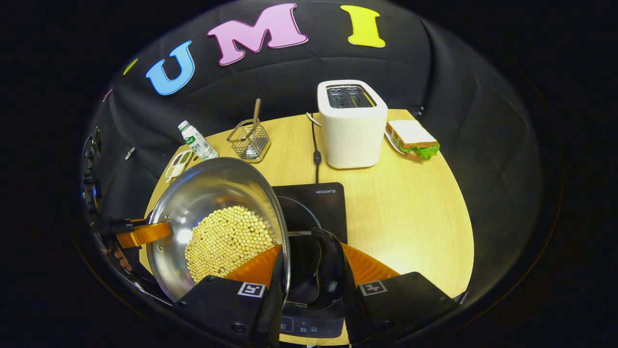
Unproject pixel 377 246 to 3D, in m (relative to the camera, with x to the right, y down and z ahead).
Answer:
(0.121, 0.137, 0.232)

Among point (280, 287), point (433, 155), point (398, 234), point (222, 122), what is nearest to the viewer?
point (280, 287)

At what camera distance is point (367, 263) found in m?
0.091

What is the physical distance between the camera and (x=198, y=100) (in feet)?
1.720

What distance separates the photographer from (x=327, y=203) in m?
0.259

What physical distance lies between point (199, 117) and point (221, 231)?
76.2 cm

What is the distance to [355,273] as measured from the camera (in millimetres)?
79

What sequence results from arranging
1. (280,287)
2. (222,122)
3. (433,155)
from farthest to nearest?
(222,122) → (433,155) → (280,287)

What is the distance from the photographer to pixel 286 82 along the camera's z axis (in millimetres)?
525

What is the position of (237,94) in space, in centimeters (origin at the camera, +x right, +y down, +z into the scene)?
(-32.2, -42.5, 54.8)

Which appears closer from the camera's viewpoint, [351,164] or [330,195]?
[330,195]

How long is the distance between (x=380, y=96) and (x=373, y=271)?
2.497 feet

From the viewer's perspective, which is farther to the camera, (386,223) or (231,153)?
(231,153)

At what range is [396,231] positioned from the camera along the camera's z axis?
0.240 metres

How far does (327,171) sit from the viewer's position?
1.180ft

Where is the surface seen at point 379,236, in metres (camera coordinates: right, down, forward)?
(0.127, 0.119, 0.243)

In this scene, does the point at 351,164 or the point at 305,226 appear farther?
the point at 351,164

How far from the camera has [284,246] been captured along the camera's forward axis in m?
0.106

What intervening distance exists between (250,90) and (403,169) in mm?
665

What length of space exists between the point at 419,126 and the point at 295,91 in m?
0.504

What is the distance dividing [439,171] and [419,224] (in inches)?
6.62

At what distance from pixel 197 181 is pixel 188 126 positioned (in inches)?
12.60

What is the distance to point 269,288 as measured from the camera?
0.209 ft
